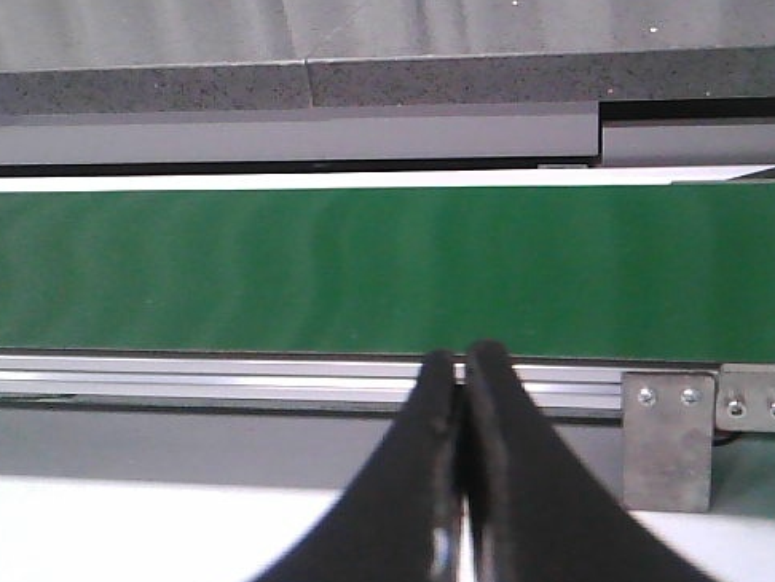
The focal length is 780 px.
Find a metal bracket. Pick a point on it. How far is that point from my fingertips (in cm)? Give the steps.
Where the fingertips would meet: at (471, 406), depth ≈ 11.7 cm
Metal bracket: at (668, 442), depth ≈ 28.6 cm
Ahead = object depth − fingertip depth = 28.6 − 11.7 = 16.9 cm
Right of the fingertips ≈ 7.3 cm
Down from the fingertips ≈ 5.9 cm
Straight-line distance = √(ahead² + right² + down²) = √(16.9² + 7.3² + 5.9²) = 19.3 cm
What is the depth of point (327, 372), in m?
0.30
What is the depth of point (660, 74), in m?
0.52
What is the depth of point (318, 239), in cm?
38.1
